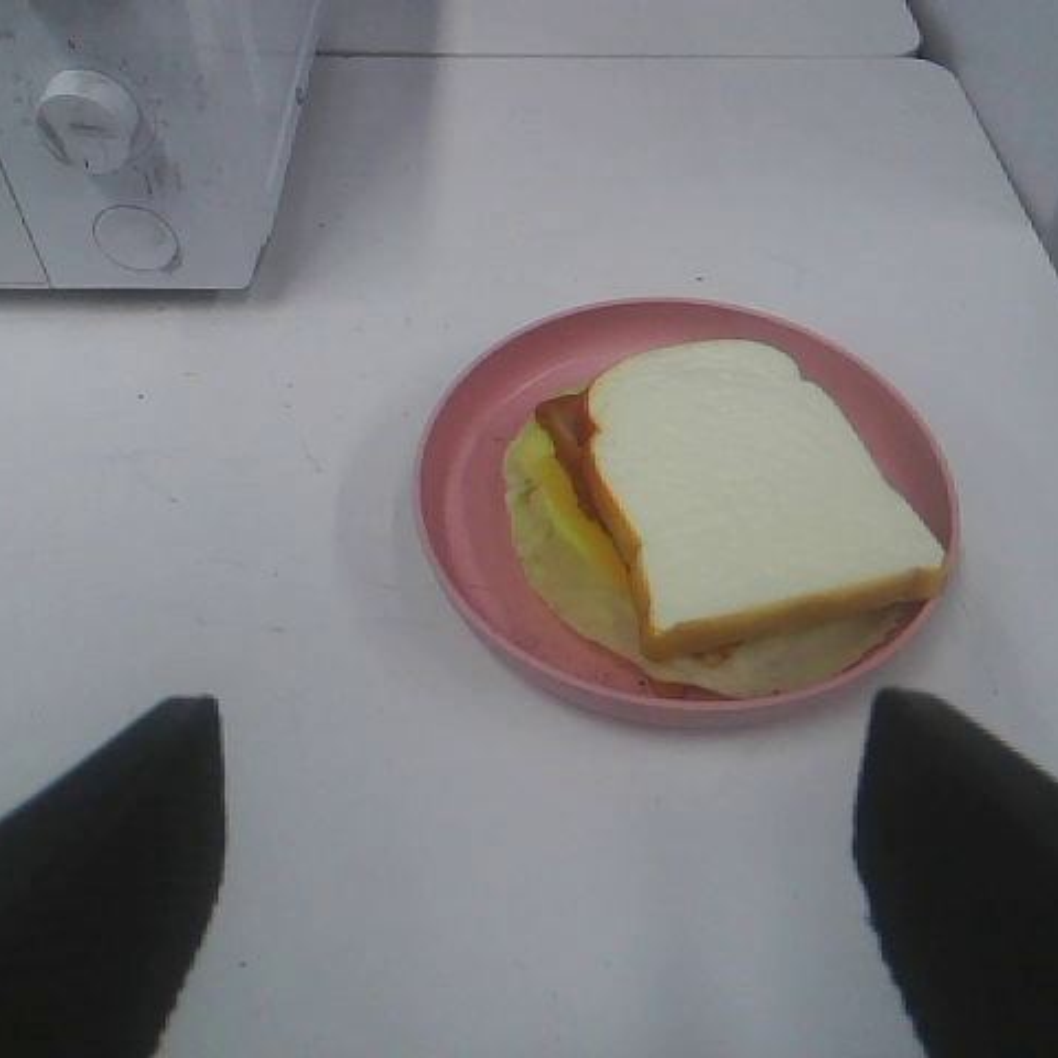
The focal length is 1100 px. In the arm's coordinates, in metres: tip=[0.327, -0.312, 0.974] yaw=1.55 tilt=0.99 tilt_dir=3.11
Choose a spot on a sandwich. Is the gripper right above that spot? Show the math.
Sandwich: pixel (741, 501)
Going straight down, the gripper lands: below the picture
Error right in the picture ≈ 0.080 m
Error up in the picture ≈ 0.182 m
Picture right, in the arm's axes = (cos(yaw), sin(yaw)) = (cos(1.55), sin(1.55)) = (0.021, 1.000)
Picture up, in the arm's axes = (-sin(yaw), cos(yaw)) = (-1.000, 0.021)
Move = error right × picture right + error up × picture up = 0.080 × (0.021, 1.000) + 0.182 × (-1.000, 0.021) = (-0.180, 0.084) m
Goal = tip + move = (0.327, -0.312) + (-0.180, 0.084) = (0.147, -0.228) m
Length of the move = √((-0.180)² + 0.084²) = 0.199 m
Lined up (within 0.02 m)? 0.199 ≥ 0.02, so no
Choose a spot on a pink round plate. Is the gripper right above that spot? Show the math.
Pink round plate: pixel (474, 441)
Going straight down, the gripper lands: below the picture
Error right in the picture ≈ -0.017 m
Error up in the picture ≈ 0.244 m
Picture right, in the arm's axes = (cos(yaw), sin(yaw)) = (cos(1.55), sin(1.55)) = (0.021, 1.000)
Picture up, in the arm's axes = (-sin(yaw), cos(yaw)) = (-1.000, 0.021)
Move = error right × picture right + error up × picture up = -0.017 × (0.021, 1.000) + 0.244 × (-1.000, 0.021) = (-0.244, -0.012) m
Goal = tip + move = (0.327, -0.312) + (-0.244, -0.012) = (0.083, -0.324) m
Length of the move = √((-0.244)² + (-0.012)²) = 0.244 m
Lined up (within 0.02 m)? 0.244 ≥ 0.02, so no
